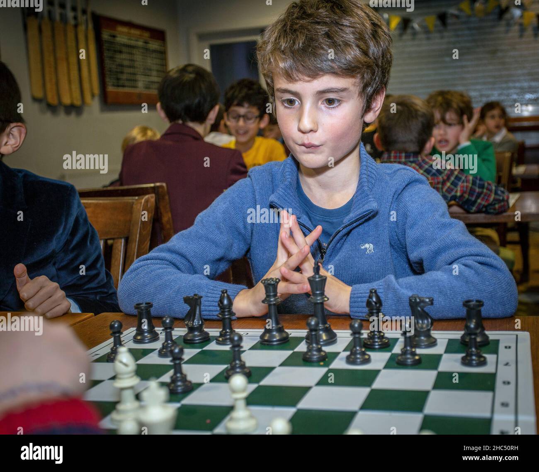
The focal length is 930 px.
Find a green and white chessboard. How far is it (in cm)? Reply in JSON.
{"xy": [341, 386], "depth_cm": 104.6}
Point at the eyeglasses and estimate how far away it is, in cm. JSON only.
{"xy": [245, 117], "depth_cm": 359.4}
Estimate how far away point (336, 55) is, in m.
1.417
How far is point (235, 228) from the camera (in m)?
1.574
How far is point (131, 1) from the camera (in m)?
5.177
